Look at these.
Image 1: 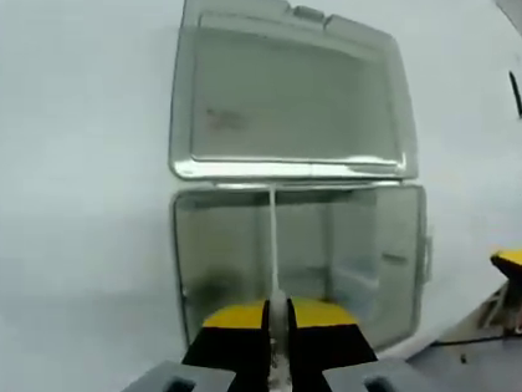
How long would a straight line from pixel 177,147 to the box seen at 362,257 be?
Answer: 16.0 cm
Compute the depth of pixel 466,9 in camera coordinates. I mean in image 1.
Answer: 31.0 cm
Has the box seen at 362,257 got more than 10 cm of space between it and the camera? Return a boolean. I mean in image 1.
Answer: true
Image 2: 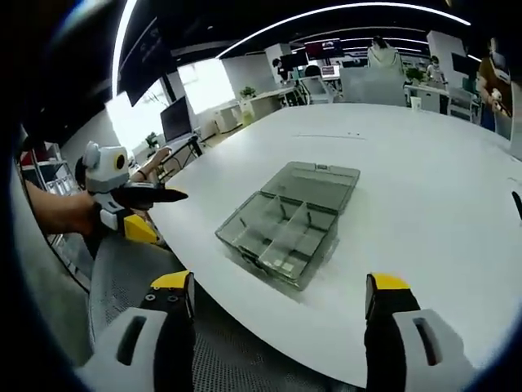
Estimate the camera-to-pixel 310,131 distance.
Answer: 64.2 cm
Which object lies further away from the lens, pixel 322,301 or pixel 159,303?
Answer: pixel 322,301
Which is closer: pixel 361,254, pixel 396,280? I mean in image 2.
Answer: pixel 396,280
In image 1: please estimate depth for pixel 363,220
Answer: 19.6 cm
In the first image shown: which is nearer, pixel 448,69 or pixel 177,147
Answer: pixel 177,147
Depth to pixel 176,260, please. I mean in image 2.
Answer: 32.1 cm
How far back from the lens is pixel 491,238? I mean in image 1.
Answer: 28.2 cm
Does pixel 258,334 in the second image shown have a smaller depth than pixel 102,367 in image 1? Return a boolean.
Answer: false
